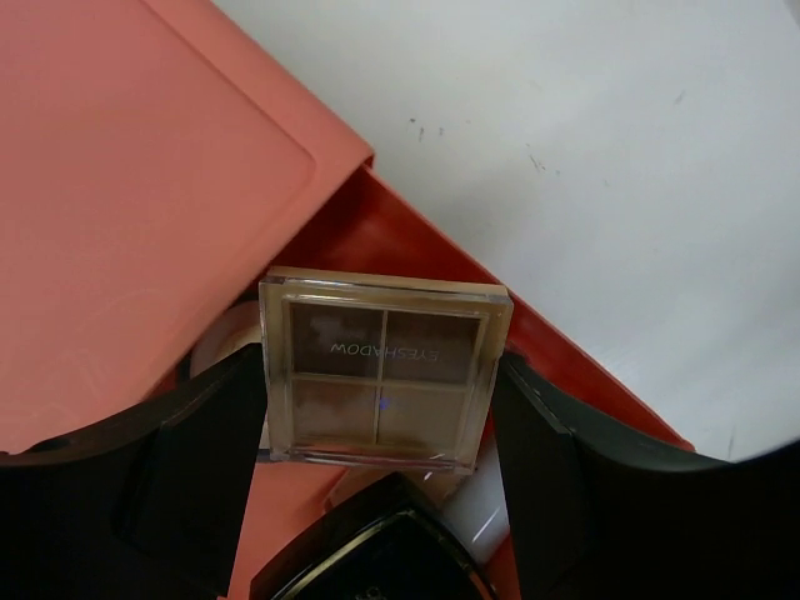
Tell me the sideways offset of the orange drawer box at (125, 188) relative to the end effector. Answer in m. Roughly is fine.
About 0.06 m to the left, I think.

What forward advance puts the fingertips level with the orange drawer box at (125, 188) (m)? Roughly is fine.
Something like 0.02 m.

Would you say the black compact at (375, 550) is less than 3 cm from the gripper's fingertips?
Nope.

